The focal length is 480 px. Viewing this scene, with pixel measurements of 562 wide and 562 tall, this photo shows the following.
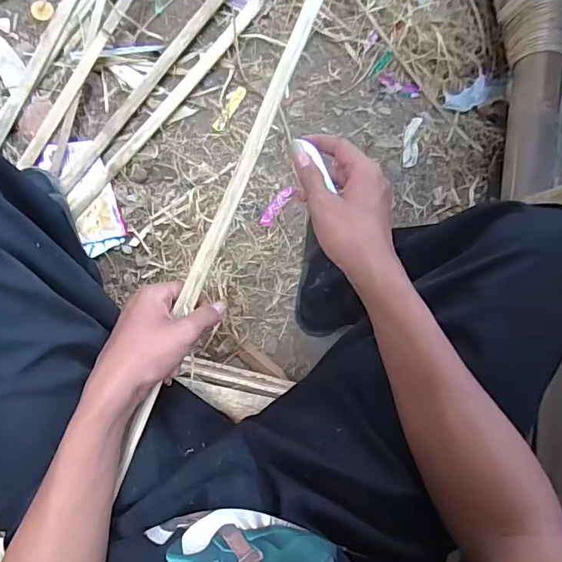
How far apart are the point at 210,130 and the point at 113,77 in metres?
0.190

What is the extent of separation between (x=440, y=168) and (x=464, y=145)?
61mm

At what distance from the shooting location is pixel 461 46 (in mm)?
991

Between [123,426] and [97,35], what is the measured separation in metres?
0.689

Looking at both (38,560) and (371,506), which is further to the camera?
(371,506)

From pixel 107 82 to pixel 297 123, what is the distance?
0.345 metres

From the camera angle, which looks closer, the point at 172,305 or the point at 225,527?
the point at 225,527

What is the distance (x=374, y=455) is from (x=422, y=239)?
0.230m

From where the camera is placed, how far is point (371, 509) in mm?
393

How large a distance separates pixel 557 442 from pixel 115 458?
579 millimetres

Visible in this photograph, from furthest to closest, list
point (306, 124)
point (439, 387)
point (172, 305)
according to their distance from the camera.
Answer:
point (306, 124) > point (172, 305) > point (439, 387)

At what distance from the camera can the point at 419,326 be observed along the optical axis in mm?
383

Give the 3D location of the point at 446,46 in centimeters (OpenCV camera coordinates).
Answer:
(29.0, -41.9, 97.9)

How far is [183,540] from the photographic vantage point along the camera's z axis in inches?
12.26

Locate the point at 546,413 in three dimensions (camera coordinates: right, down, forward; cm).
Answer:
(33.7, 17.6, 66.2)

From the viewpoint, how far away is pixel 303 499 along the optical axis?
1.213 feet

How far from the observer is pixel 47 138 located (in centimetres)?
76.7

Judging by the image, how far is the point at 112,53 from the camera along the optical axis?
0.846 metres

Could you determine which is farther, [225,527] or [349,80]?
[349,80]

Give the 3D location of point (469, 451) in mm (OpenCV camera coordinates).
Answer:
(131, 123, 351)

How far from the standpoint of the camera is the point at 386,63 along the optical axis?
97.5 cm

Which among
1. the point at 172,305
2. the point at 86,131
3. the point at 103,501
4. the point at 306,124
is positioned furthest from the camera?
the point at 306,124

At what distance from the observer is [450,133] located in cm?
98.5
